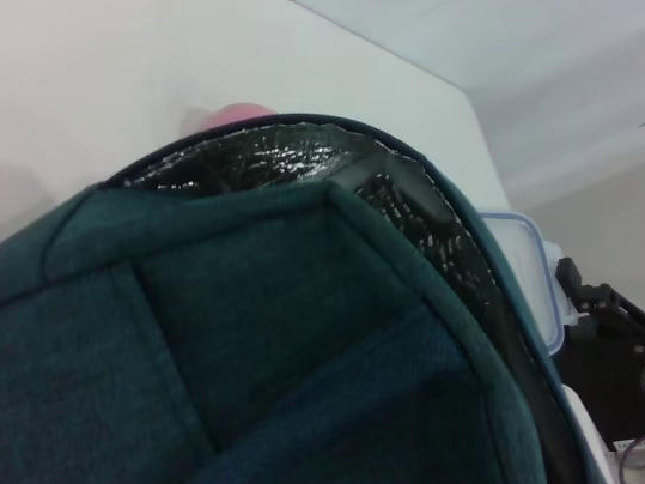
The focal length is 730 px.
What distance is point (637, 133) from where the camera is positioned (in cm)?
132.7

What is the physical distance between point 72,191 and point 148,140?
0.069 meters

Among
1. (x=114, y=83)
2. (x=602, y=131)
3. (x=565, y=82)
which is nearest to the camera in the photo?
(x=114, y=83)

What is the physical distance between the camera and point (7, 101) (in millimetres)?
334

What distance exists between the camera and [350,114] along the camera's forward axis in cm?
61.7

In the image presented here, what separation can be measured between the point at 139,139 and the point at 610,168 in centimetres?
136.2

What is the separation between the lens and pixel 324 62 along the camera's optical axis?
607 millimetres

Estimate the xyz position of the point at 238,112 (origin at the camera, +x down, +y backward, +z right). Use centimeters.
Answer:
(-7.3, -40.8, -4.7)

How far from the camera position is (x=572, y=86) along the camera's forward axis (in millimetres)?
983

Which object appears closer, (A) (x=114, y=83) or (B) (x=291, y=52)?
(A) (x=114, y=83)

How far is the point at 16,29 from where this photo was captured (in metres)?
0.353

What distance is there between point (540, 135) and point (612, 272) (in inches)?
25.78

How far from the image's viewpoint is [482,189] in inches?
32.63

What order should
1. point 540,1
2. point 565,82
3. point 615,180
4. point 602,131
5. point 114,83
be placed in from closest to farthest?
point 114,83 → point 540,1 → point 565,82 → point 602,131 → point 615,180

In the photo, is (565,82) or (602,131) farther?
(602,131)

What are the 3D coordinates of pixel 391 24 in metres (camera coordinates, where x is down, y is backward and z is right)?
(-0.201, -0.673, 0.064)

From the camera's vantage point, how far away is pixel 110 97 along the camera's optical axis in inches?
15.33

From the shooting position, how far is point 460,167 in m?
0.792

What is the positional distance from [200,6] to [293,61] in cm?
10.0

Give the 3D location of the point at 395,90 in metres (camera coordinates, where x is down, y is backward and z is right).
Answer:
(-0.149, -0.713, 0.072)

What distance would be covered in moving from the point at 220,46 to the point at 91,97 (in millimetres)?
137

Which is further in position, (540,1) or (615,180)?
(615,180)

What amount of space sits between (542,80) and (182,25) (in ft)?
1.947
